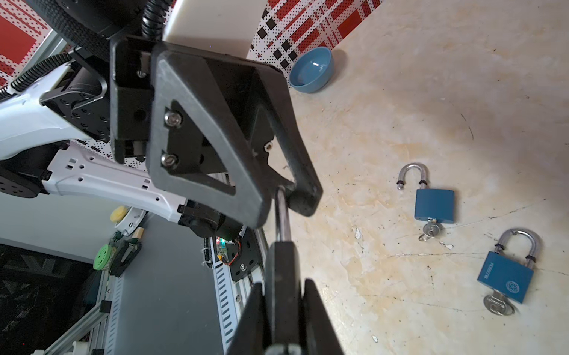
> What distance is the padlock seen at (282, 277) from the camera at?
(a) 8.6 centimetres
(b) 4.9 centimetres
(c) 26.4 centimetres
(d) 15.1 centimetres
(a)
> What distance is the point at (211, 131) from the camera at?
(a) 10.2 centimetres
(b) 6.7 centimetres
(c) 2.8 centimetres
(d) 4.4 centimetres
(a)
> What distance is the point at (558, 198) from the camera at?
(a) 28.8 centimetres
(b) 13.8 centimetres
(a)
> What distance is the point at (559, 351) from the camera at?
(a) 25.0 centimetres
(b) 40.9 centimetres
(a)
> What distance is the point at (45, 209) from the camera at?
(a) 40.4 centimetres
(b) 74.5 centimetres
(b)
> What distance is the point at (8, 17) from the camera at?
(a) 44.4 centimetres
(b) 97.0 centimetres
(a)
